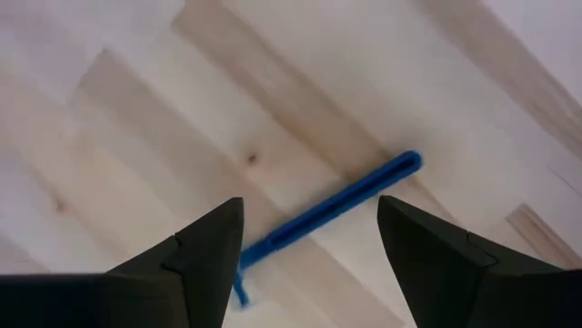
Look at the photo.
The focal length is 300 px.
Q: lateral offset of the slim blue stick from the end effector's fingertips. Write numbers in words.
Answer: right four centimetres
